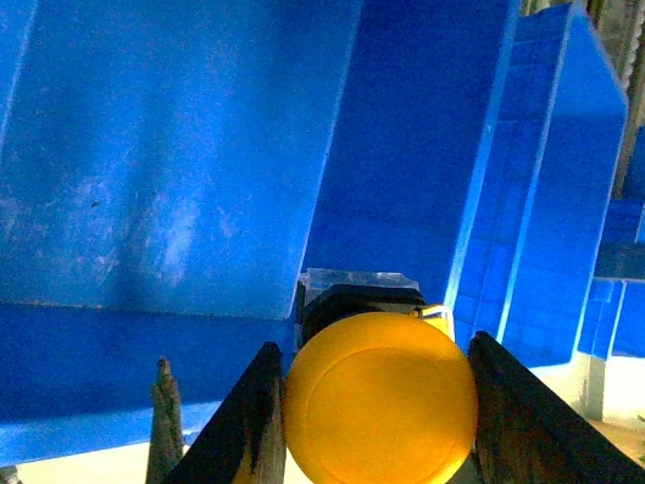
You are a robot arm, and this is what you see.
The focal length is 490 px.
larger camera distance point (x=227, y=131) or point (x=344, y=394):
point (x=227, y=131)
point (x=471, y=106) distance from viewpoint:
41.9 cm
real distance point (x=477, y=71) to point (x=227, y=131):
22.2 cm
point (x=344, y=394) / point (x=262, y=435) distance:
1.7 cm
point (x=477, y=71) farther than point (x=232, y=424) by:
34.4 cm
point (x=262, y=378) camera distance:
8.6 cm
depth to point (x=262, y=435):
7.5 cm
